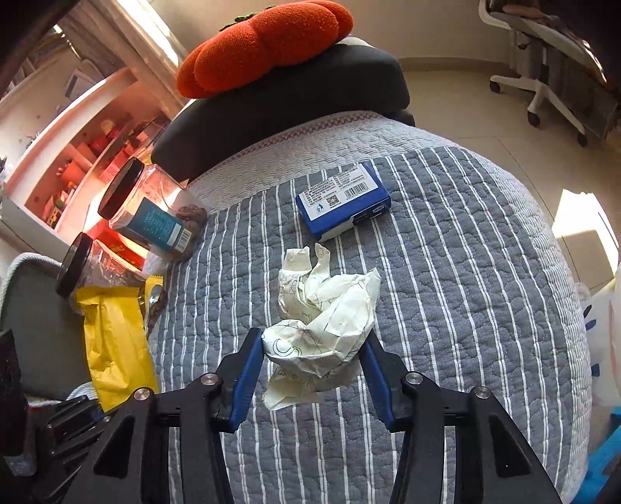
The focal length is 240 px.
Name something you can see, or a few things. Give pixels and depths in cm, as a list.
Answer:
- blue packet [342,201]: 24.0 cm
- crumpled paper ball [326,321]: 10.2 cm

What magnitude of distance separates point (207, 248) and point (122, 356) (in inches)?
7.91

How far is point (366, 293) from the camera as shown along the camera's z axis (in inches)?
4.31

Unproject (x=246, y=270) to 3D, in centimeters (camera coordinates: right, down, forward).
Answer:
(-7.7, -0.3, 27.7)

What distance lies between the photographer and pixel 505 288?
0.556 ft

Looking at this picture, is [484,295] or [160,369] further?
[160,369]

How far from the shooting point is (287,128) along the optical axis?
376 mm

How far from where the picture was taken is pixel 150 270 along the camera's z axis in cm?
36.6

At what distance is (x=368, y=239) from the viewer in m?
0.242

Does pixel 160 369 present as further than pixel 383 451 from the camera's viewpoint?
Yes

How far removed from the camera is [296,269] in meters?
0.145

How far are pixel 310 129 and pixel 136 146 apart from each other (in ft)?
3.658

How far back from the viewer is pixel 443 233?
216mm

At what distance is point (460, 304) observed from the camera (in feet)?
0.602

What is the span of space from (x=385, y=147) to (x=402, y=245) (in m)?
0.152

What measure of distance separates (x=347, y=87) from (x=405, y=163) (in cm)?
19.3

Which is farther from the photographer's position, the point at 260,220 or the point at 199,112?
the point at 199,112

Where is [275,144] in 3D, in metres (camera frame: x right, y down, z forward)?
(-0.063, -0.224, 0.370)
